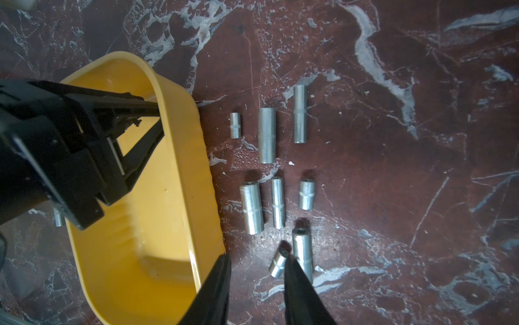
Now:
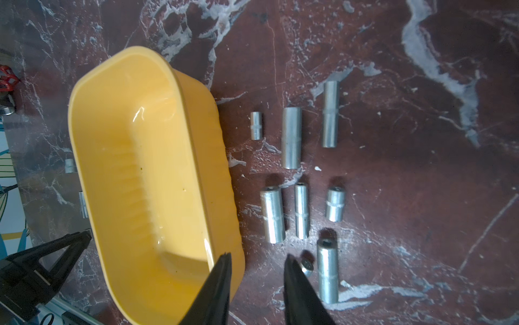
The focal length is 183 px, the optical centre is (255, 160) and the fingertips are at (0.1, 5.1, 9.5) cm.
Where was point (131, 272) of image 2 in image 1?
[110, 277]
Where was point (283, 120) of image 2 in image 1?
[259, 120]
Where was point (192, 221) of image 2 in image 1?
[174, 222]
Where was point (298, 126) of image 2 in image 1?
[272, 125]
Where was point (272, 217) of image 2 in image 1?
[251, 209]
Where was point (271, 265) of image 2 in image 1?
[252, 257]
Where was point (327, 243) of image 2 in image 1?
[301, 231]
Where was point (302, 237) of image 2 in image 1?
[279, 227]
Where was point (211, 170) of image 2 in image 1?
[193, 170]
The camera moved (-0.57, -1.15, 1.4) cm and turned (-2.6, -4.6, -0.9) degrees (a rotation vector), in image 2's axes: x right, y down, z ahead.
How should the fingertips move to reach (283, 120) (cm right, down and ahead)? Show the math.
In image 1: (259, 120)
Lens distortion: small, but non-square pixels can throw off triangulation
Estimated depth ~ 15.4 cm
Right of the camera ~ 2.4 cm
Down from the camera ~ -3.1 cm
Offset = (right, down, depth) - fingertips = (2.4, -3.1, 15.4) - (0.1, 5.1, 9.5) = (2.3, -8.2, 5.9) cm
Is that point where the fingertips would close? no
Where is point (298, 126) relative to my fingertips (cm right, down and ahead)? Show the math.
In image 1: (272, 125)
Lens distortion: small, but non-square pixels can throw off triangulation
Estimated depth ~ 15.1 cm
Right of the camera ~ 3.5 cm
Down from the camera ~ -2.6 cm
Offset = (right, down, depth) - fingertips = (3.5, -2.6, 15.1) - (0.1, 5.1, 9.5) = (3.4, -7.7, 5.6) cm
Is that point where the fingertips would close? no
